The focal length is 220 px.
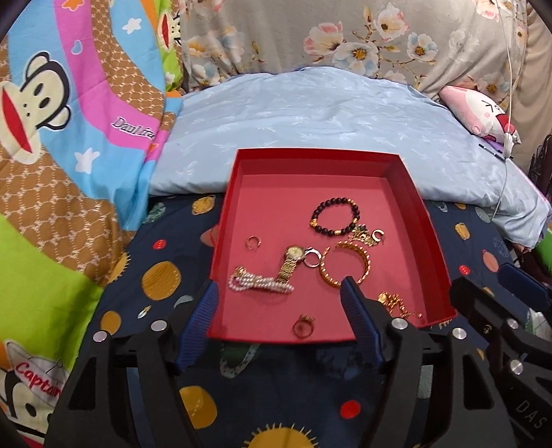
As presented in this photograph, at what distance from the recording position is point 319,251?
25.3cm

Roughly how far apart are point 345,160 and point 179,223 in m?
0.26

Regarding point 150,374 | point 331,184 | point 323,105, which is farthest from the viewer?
point 323,105

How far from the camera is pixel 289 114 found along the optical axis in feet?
1.70

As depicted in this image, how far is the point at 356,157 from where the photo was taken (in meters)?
0.29

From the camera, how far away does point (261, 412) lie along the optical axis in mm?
146

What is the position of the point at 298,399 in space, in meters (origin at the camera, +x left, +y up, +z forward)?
(-0.020, -0.160, 0.154)

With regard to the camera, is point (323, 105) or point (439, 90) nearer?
point (323, 105)

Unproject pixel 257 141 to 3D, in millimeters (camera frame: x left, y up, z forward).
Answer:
(36, 161, 411)

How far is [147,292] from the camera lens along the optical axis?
0.23m

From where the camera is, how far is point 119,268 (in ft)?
0.85

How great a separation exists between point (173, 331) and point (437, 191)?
41.9 cm

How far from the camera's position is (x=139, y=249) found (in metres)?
0.28

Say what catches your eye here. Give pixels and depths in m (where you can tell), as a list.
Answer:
- colourful monkey-print quilt [62, 132]
- black bead bracelet [334, 216]
- gold watch [291, 263]: 0.235 m
- pearl strand [257, 284]
- pink plush toy [479, 111]
- red ring [304, 324]

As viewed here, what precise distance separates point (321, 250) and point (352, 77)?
3.013 feet

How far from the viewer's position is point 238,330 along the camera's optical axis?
0.20m

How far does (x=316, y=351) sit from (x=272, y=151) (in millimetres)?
252

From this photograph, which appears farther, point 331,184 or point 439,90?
point 439,90
